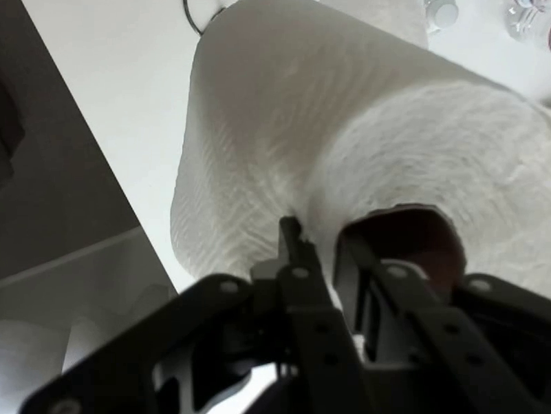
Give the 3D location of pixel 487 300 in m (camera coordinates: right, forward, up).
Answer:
(0.048, 0.120, -0.021)

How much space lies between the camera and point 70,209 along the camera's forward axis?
159.7 cm

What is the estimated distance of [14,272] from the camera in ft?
5.488

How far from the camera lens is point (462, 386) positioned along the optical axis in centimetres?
8.5

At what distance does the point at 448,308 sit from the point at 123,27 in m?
0.622

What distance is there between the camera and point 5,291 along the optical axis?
5.317 feet

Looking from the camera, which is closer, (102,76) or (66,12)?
(66,12)

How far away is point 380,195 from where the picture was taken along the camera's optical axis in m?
0.168

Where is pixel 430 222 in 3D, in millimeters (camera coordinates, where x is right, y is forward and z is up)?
(50, 169, -5)

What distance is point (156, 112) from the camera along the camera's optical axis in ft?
2.288

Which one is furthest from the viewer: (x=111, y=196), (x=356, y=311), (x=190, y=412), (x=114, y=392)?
(x=111, y=196)

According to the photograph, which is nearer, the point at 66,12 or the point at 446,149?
the point at 446,149

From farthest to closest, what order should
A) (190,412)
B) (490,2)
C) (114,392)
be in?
1. (490,2)
2. (190,412)
3. (114,392)

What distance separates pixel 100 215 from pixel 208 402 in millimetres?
1617

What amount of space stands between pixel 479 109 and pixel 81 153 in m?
1.505

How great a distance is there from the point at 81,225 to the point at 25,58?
56.6 centimetres

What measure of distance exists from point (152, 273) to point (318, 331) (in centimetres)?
141.4

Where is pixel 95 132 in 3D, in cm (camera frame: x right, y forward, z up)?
(-25.6, 69.3, 10.6)

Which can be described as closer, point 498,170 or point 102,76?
point 498,170

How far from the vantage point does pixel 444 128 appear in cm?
15.9

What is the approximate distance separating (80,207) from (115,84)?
1.038 metres

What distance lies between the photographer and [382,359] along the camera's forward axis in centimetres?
12.8

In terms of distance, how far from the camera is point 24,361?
3.387 feet
